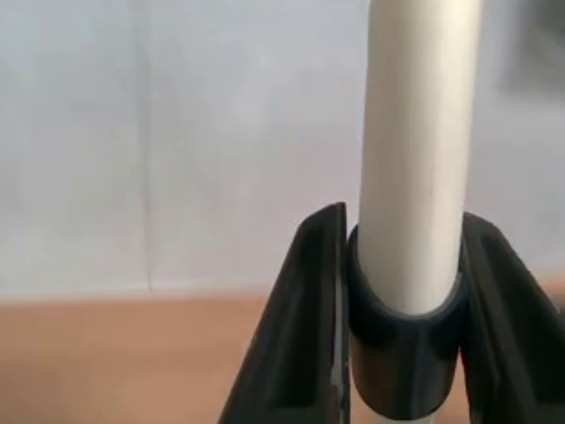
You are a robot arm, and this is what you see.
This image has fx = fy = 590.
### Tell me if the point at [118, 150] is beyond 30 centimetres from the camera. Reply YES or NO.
YES

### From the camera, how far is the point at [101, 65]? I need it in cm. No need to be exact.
About 64 centimetres

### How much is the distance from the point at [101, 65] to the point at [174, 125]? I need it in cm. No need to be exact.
About 9 centimetres

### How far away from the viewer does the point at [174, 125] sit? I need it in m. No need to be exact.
About 0.68 metres

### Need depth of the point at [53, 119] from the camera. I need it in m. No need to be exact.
About 0.66 metres

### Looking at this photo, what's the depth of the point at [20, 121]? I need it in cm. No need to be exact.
About 65 centimetres

